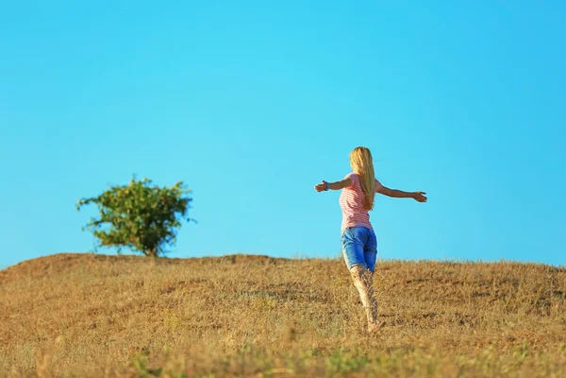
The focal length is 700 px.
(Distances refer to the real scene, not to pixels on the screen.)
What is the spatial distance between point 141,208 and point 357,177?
2339 centimetres

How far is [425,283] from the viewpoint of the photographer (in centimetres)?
1698

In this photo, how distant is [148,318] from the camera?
47.1ft

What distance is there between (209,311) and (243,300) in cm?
91

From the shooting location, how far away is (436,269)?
60.4 feet

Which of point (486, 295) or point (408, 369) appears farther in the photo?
point (486, 295)

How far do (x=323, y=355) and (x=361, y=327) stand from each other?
280 centimetres

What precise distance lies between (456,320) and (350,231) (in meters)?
3.34

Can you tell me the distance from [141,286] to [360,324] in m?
8.87

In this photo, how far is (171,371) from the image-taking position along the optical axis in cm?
597

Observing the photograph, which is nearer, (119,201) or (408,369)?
(408,369)

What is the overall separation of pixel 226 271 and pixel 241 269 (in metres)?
0.48

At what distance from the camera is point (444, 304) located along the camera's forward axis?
15234mm

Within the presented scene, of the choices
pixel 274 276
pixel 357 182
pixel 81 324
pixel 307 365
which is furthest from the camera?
pixel 274 276

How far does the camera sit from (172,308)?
14.7 metres

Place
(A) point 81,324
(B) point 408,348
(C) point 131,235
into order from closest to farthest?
(B) point 408,348, (A) point 81,324, (C) point 131,235

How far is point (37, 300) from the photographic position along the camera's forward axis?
1900 centimetres

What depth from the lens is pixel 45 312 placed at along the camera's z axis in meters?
17.2

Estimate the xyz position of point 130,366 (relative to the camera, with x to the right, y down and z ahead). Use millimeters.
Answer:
(-1517, 1761, 6992)

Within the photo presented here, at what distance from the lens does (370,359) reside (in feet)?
23.1

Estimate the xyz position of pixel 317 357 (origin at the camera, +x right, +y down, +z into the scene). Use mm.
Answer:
(368, 1801, 7512)

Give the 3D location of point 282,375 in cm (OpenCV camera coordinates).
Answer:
(0, 150, 567)

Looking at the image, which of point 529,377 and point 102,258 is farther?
point 102,258
